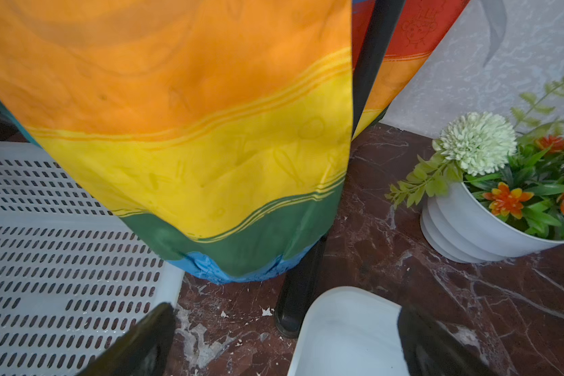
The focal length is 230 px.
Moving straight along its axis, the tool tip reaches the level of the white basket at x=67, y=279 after 5.1 inches.
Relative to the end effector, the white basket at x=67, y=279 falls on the left.
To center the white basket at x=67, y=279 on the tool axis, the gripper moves 10.2 inches to the left and 5.1 inches down.
